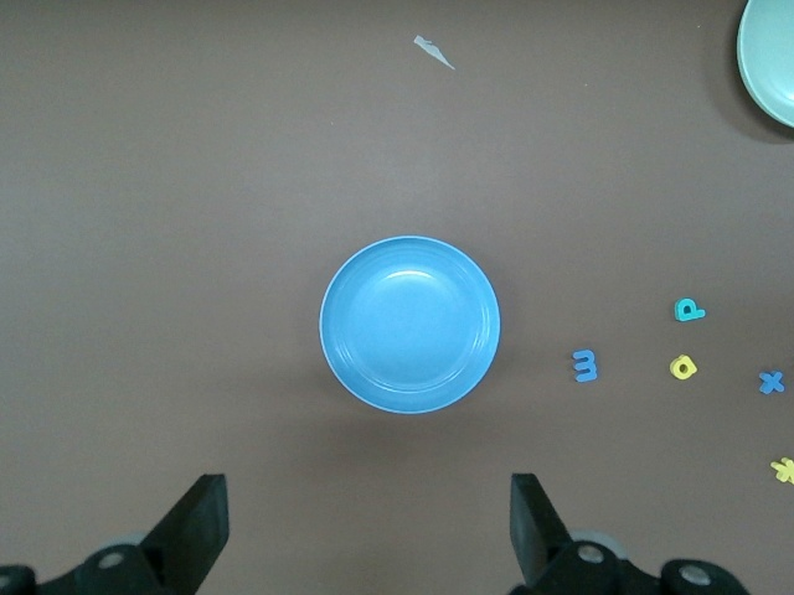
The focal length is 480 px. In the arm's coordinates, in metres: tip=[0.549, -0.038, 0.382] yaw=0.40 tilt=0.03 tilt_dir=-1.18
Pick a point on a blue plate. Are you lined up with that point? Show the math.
Blue plate: at (411, 325)
Spot straight below the gripper: (392, 317)
Error right in the picture ≈ 0.021 m
Error up in the picture ≈ -0.010 m
Picture right, in the arm's axes = (cos(yaw), sin(yaw)) = (cos(0.40), sin(0.40)) = (0.921, 0.389)
Picture up, in the arm's axes = (-sin(yaw), cos(yaw)) = (-0.389, 0.921)
Move = error right · picture right + error up · picture up = 0.021 · (0.921, 0.389) + (-0.010) · (-0.389, 0.921) = (0.023, -0.001) m
New position = tip + move = (0.549, -0.038) + (0.023, -0.001) = (0.572, -0.039) m
Distance to move = √(0.023² + (-0.001)²) = 0.023 m
Lined up (within 0.02 m)? 0.023 ≥ 0.02, so no
